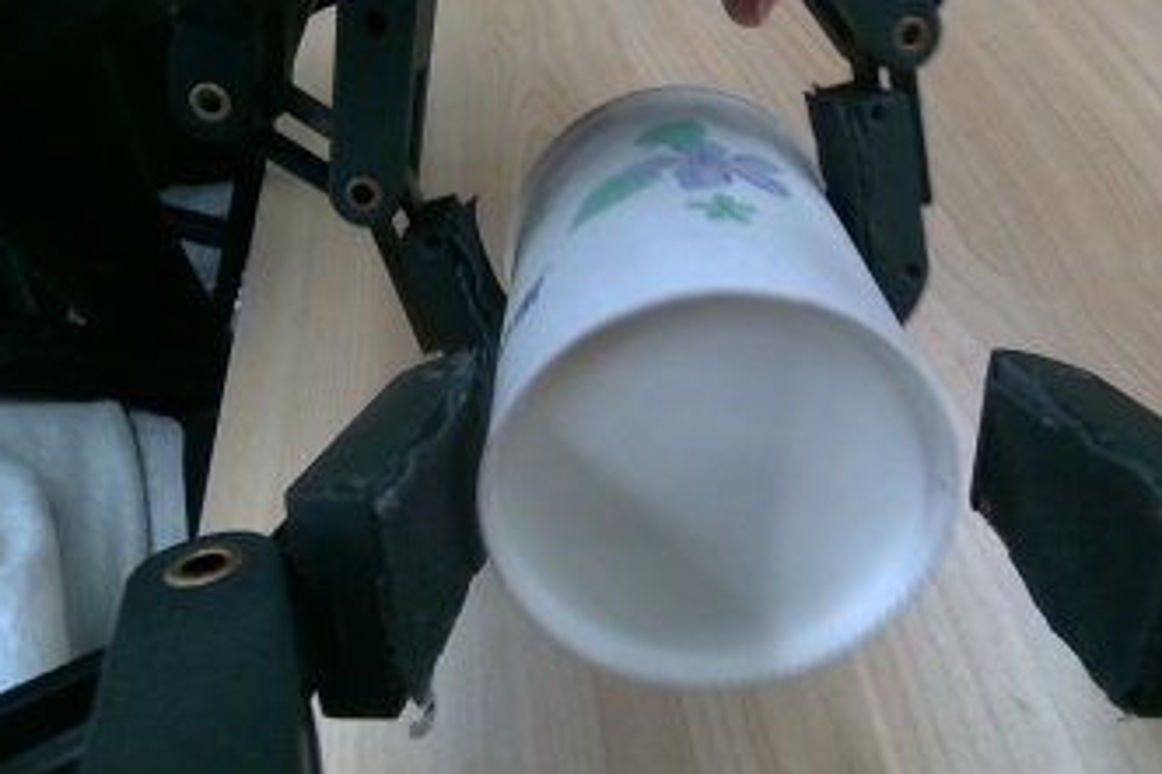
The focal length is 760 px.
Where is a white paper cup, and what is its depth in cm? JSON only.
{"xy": [719, 474], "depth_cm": 7.6}
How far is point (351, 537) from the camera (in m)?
0.07
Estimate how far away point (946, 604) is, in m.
0.18
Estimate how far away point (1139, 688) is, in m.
0.07
